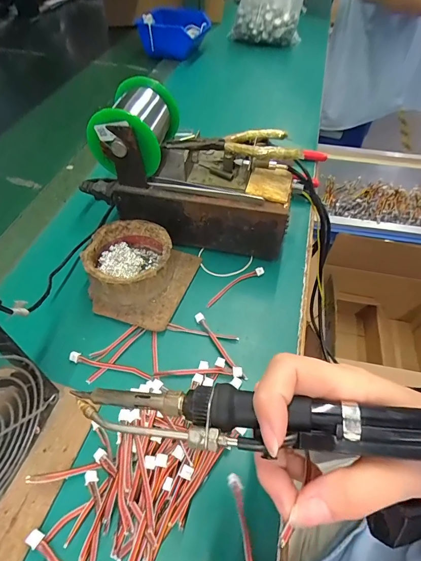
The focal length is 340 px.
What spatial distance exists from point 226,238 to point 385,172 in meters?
1.099

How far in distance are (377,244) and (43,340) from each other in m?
0.884

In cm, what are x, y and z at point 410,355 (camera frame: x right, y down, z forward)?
(72.3, 27.3, 121.4)

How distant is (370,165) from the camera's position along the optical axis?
1.187m

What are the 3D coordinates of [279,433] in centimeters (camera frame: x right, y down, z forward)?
(2.9, 6.5, 14.3)

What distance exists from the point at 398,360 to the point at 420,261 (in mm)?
443

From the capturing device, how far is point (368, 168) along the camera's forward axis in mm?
1197

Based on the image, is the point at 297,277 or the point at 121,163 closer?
the point at 121,163

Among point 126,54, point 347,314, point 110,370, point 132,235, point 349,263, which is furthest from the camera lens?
point 347,314

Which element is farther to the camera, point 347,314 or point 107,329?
point 347,314

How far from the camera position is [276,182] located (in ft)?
1.107

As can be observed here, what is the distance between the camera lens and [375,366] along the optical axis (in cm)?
84.9

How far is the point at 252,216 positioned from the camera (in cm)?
32.7

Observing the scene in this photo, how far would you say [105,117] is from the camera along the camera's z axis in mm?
295

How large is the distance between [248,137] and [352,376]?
0.278 m

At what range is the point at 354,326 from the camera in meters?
1.193

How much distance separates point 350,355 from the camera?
1217 mm

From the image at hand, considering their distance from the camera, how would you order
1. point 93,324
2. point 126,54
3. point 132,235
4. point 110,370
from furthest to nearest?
1. point 126,54
2. point 132,235
3. point 93,324
4. point 110,370

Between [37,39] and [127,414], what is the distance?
43.73 inches

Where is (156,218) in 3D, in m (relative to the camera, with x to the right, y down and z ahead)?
(-0.057, -0.065, 0.356)

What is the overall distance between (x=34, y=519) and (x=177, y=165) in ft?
1.079

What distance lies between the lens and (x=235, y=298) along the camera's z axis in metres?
0.340

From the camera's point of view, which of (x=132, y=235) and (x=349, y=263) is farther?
(x=349, y=263)
